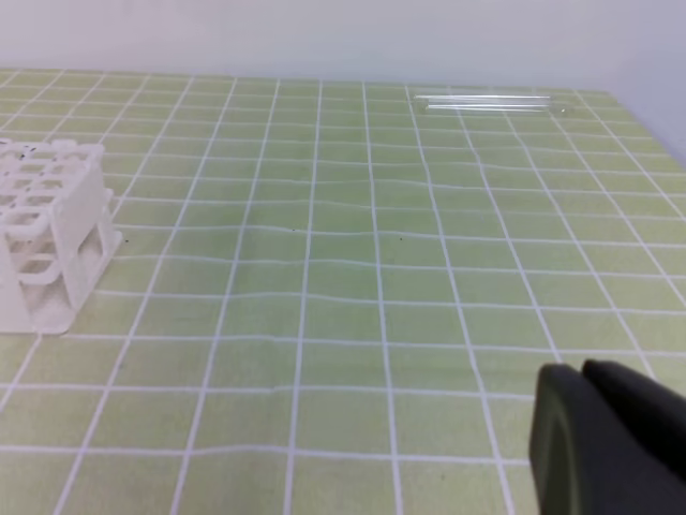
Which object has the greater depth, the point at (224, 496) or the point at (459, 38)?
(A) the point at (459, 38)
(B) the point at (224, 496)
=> A
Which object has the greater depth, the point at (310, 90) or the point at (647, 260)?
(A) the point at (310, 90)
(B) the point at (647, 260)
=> A
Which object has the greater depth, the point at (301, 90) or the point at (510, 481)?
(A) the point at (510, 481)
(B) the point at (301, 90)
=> B
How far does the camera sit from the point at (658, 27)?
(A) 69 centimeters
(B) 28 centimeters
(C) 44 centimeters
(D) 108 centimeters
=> A
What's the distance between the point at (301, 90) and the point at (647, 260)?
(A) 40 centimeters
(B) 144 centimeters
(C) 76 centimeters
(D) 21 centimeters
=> A
